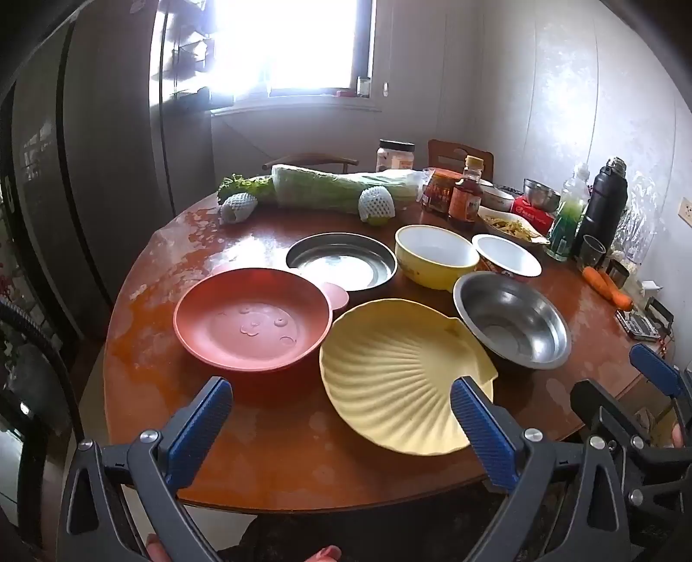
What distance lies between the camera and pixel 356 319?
0.787 ft

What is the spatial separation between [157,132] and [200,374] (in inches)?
34.47

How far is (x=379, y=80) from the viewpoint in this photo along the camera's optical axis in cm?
104.6

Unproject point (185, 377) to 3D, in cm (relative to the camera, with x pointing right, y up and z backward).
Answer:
(-14.0, -6.6, -19.8)

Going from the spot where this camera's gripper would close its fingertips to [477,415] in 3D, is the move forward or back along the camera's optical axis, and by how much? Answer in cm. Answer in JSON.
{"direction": "back", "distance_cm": 4.8}

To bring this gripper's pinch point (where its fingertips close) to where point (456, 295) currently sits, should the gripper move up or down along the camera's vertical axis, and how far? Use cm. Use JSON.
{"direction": "up", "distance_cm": 4.2}

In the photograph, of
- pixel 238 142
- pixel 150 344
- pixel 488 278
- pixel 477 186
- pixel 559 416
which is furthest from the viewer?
pixel 238 142

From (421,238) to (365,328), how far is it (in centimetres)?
18.6

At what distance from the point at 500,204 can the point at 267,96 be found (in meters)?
1.244

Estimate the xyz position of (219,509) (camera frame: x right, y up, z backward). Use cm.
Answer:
(-8.4, -14.1, -12.4)

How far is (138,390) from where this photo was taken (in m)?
0.177

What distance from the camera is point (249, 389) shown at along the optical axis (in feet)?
0.652

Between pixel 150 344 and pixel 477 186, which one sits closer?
pixel 150 344

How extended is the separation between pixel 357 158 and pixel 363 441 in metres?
1.479

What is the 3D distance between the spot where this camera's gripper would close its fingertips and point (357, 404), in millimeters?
70

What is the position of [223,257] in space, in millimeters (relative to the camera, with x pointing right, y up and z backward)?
(-172, 63, -349)

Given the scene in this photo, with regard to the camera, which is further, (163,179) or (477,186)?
(163,179)

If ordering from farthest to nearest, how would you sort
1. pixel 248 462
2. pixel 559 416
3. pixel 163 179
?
1. pixel 163 179
2. pixel 559 416
3. pixel 248 462

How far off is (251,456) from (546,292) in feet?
1.503

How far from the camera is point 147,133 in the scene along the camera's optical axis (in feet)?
1.749

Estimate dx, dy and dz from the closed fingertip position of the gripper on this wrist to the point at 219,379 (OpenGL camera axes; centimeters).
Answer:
(-5.2, 0.2, 3.0)

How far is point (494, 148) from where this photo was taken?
44.59 inches

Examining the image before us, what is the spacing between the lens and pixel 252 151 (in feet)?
3.953

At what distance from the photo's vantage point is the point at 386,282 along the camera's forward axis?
283 millimetres

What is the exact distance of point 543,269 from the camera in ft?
1.331

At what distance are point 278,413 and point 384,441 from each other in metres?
0.083

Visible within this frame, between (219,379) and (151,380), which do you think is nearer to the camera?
(219,379)
